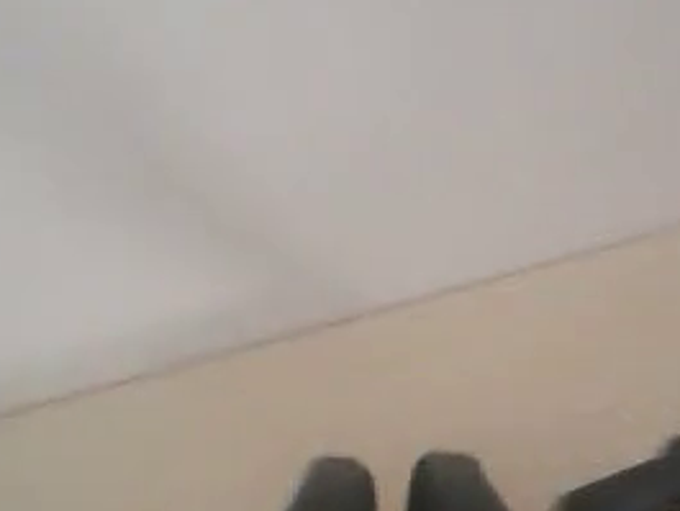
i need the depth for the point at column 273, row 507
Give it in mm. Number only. 380
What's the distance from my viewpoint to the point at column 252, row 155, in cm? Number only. 39.0
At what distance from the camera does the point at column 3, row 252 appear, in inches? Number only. 14.9
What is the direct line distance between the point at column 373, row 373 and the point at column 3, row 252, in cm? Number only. 12.5
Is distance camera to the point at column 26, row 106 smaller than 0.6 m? yes
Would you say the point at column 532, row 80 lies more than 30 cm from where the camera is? yes
